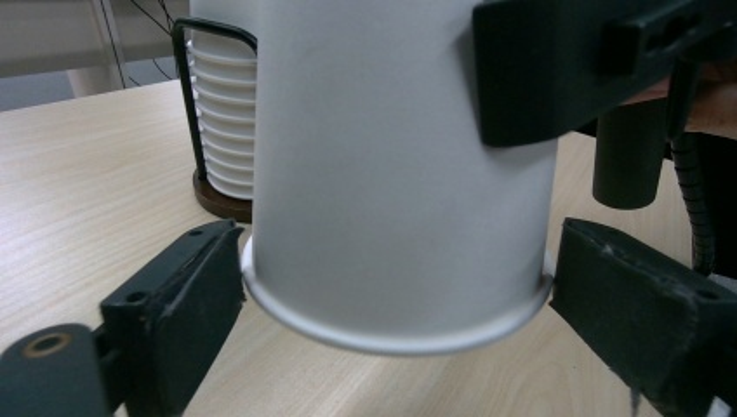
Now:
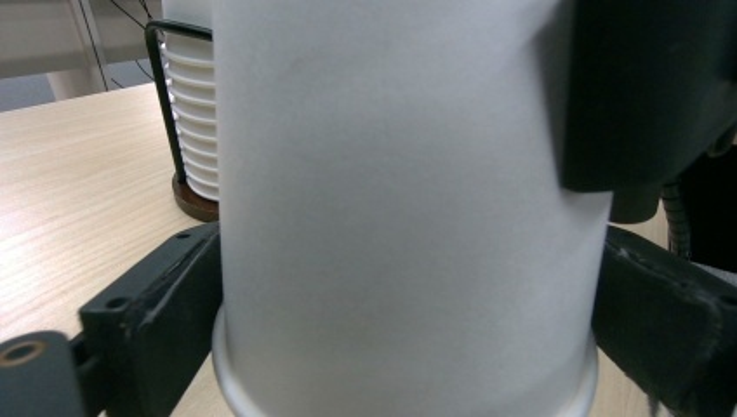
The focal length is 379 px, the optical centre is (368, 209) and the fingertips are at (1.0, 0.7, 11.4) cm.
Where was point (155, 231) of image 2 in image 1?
[176, 227]
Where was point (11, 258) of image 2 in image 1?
[37, 249]
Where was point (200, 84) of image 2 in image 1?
[222, 81]
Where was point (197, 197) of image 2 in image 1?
[217, 193]
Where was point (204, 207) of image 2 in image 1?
[224, 204]
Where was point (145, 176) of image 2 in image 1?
[167, 171]
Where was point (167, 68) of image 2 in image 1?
[192, 65]
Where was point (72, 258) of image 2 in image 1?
[96, 250]
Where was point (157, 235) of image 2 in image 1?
[178, 230]
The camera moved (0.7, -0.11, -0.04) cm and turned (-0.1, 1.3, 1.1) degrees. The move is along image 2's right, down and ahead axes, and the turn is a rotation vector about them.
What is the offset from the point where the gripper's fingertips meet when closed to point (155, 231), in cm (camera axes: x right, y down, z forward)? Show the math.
Same point in image 1: (176, 227)
Lens distortion: small
With the camera's turn undone = (176, 227) rotated by (0.1, -1.3, -1.1) degrees = (165, 230)
Parallax in x = 165 − 155 = 10 px
Pixels from centre = 165 − 368 = -203 px
Depth = (focal length × move right − pixels from centre × move ahead) ÷ parallax = (379 × 0.7 − (-203) × (-0.04)) ÷ 10 = (265.3 − 8.12) ÷ 10 = 257.18 ÷ 10 = 25.7 cm
Right of the camera ≈ -14.6 cm
Down from the camera ≈ 1.6 cm
From the fingertips = (right, down, depth) − fingertips = (-14.6, 1.6, 25.7) − (1.0, 0.7, 11.4) = (-15.6, 0.9, 14.3) cm
If I closed now, would that point be between the fingertips? no
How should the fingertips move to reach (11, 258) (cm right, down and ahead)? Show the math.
Same point in image 1: (37, 249)
Lens distortion: small
With the camera's turn undone = (37, 249) rotated by (0.1, -1.3, -1.1) degrees = (22, 256)
Parallax in x = 22 − 11 = 11 px
Pixels from centre = 22 − 368 = -346 px
Depth = (focal length × move right − pixels from centre × move ahead) ÷ parallax = (379 × 0.7 − (-346) × (-0.04)) ÷ 11 = (265.3 − 13.84) ÷ 11 = 251.46 ÷ 11 = 22.9 cm
Right of the camera ≈ -21.9 cm
Down from the camera ≈ 3.0 cm
From the fingertips = (right, down, depth) − fingertips = (-21.9, 3.0, 22.9) − (1.0, 0.7, 11.4) = (-22.9, 2.3, 11.5) cm
If I closed now, would that point be between the fingertips? no
